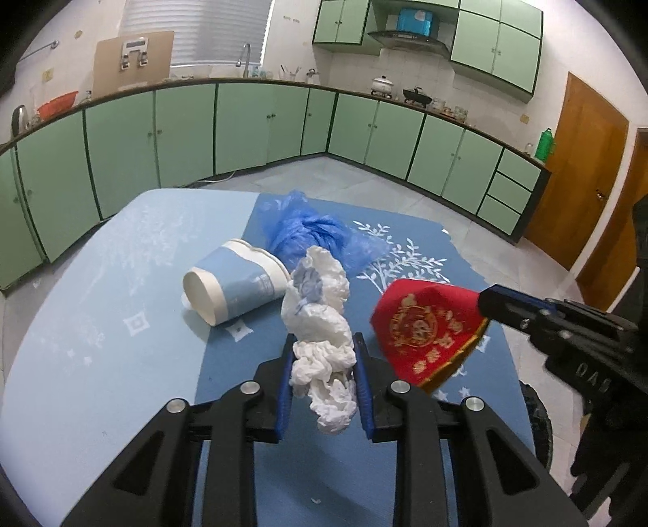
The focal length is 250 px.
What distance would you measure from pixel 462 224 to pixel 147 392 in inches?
81.66

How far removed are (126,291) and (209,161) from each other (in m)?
1.586

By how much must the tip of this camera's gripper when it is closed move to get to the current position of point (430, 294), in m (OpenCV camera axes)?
(0.072, -0.022, 0.027)

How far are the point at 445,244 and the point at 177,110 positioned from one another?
1551 mm

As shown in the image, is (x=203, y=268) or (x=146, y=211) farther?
(x=146, y=211)

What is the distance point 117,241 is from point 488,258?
5.983 ft

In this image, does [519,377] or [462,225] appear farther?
[462,225]

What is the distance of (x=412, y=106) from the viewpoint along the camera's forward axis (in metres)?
1.680

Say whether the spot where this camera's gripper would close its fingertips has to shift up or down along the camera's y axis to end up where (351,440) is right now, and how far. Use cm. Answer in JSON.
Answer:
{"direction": "down", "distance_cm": 7.9}

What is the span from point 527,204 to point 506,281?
0.831 m

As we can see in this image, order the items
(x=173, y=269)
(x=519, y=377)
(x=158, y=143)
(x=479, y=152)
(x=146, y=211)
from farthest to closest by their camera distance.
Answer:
(x=479, y=152) → (x=158, y=143) → (x=519, y=377) → (x=146, y=211) → (x=173, y=269)

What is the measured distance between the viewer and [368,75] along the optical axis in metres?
2.102

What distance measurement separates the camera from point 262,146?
5.654 feet

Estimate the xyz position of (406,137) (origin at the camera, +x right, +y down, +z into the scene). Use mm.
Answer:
(729, -1226, 1860)

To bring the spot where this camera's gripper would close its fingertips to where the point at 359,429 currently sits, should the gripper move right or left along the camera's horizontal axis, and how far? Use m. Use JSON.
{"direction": "right", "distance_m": 0.025}

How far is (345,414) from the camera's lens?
0.277ft

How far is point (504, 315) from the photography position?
0.115 m

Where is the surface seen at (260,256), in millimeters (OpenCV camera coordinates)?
(-57, -18, 218)

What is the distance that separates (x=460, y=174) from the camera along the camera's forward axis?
1745 mm

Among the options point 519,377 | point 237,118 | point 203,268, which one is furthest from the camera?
point 237,118

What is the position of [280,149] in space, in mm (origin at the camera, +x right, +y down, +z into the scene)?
(-372, -1076, 1892)

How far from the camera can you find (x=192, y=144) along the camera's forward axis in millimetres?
1255

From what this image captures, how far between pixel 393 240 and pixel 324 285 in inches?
10.39

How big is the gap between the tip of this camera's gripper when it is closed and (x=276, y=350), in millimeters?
77

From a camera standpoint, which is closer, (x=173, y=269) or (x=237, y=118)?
(x=173, y=269)

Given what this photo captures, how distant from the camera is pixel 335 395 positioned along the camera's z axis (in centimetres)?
8.8

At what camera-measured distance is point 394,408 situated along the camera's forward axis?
71mm
